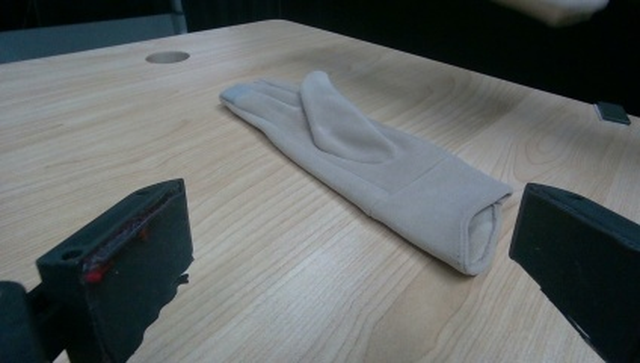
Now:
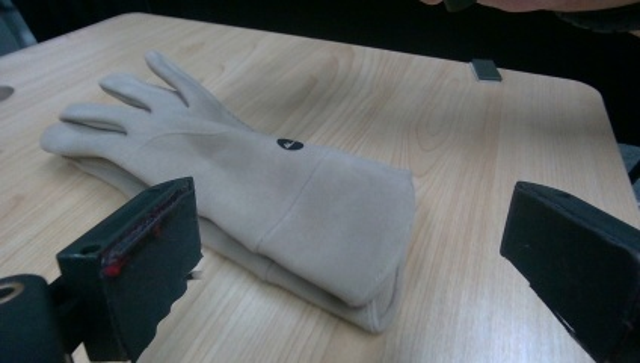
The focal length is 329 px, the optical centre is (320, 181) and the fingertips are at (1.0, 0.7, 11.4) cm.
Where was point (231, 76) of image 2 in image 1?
[356, 74]
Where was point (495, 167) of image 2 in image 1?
[608, 192]
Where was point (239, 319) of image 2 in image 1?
[343, 237]
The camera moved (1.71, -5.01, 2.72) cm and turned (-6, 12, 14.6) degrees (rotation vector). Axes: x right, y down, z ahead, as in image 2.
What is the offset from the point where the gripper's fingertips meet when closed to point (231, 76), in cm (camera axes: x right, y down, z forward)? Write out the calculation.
In image 1: (356, 74)
Lens distortion: small
Without the rotation = (356, 74) rotated by (6, -12, -14.6) degrees = (253, 37)
Disparity in y = 37 - 76 = -39 px
Pixels from centre = 37 - 181 = -144 px
Depth = (focal length * move down - pixels from centre * move ahead) / disparity = (329 * (-5.01) - (-144) * 2.72) / (-39) = (-1648.29 - (-391.68)) / (-39) = -1256.61 / (-39) = 32.2 cm
Right of the camera = (x - centre x) * depth / focal length = (231 - 320) * 32.2 / 329 = -8.7 cm
Down from the camera = (y - centre y) * depth / focal length = (76 - 181) * 32.2 / 329 = -10.3 cm
From the fingertips = (right, down, depth) - fingertips = (-8.7, -10.3, 32.2) - (1.0, 0.7, 11.4) = (-9.7, -11.0, 20.8) cm
If I closed now, would that point be between the fingertips? no
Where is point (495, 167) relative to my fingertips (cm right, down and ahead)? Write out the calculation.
In image 1: (608, 192)
Lens distortion: small
Without the rotation = (608, 192) rotated by (6, -12, -14.6) degrees = (497, 103)
Disparity in y = 103 - 167 = -64 px
Pixels from centre = 103 - 181 = -78 px
Depth = (focal length * move down - pixels from centre * move ahead) / disparity = (329 * (-5.01) - (-78) * 2.72) / (-64) = (-1648.29 - (-212.16)) / (-64) = -1436.13 / (-64) = 22.4 cm
Right of the camera = (x - centre x) * depth / focal length = (495 - 320) * 22.4 / 329 = 11.9 cm
Down from the camera = (y - centre y) * depth / focal length = (167 - 181) * 22.4 / 329 = -1.0 cm
From the fingertips = (right, down, depth) - fingertips = (11.9, -1.0, 22.4) - (1.0, 0.7, 11.4) = (10.9, -1.7, 11.0) cm
If I closed now, would that point be between the fingertips? no
